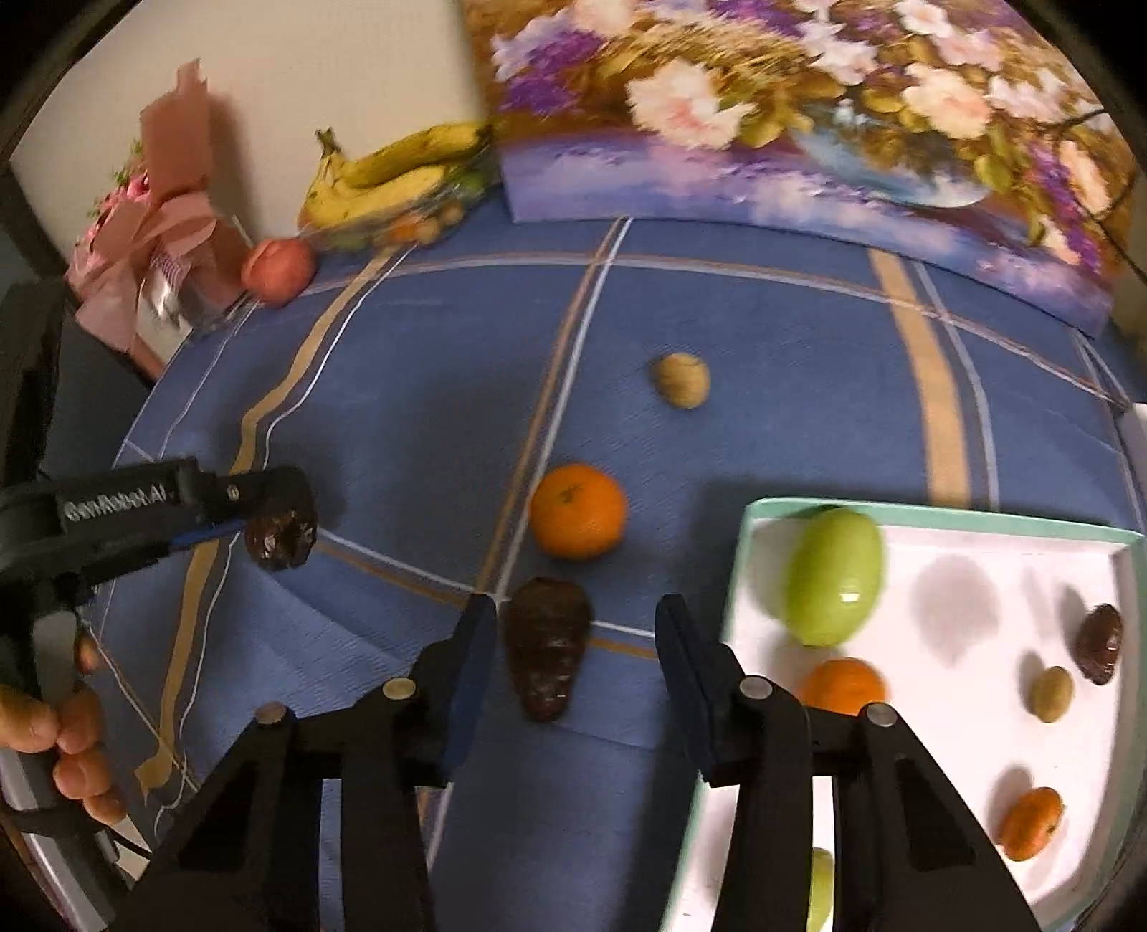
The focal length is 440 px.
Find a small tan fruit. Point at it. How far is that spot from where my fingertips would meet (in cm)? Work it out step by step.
Where the fingertips would meet: pixel (575, 613), depth ~ 12.9 cm
Small tan fruit: pixel (679, 373), depth ~ 19.0 cm
Ahead = object depth - fingertip depth = 19.0 - 12.9 = 6.1 cm
Right of the fingertips ~ 4.8 cm
Down from the fingertips ~ -9.0 cm
Straight-line distance = sqrt(ahead**2 + right**2 + down**2) = sqrt(6.1**2 + 4.8**2 + (-9.0)**2) = 11.9 cm
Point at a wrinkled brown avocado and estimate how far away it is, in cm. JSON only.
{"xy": [547, 616], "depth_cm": 14.7}
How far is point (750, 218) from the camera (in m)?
0.261
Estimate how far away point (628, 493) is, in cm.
19.0
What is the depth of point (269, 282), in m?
0.331
